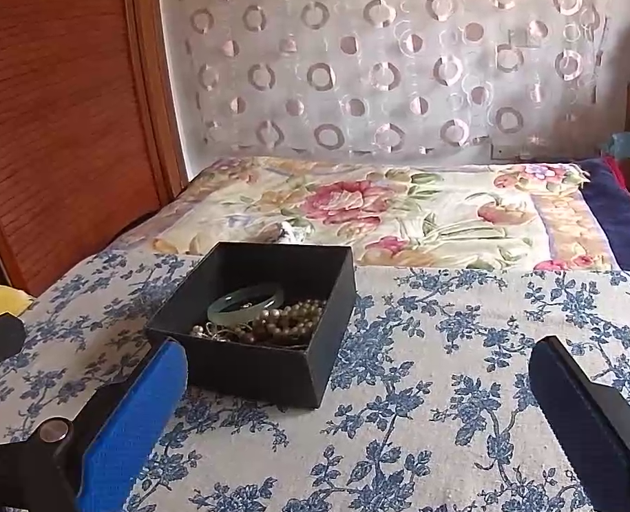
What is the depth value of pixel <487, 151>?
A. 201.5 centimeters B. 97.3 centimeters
A.
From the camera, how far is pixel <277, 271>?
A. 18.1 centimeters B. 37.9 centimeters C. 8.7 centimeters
B.
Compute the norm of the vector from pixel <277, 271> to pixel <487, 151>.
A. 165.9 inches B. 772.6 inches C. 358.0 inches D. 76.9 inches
D.
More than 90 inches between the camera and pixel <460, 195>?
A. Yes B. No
B.
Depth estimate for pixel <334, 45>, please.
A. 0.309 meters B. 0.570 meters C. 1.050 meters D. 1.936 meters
D.
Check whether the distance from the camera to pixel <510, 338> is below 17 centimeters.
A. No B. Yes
A.
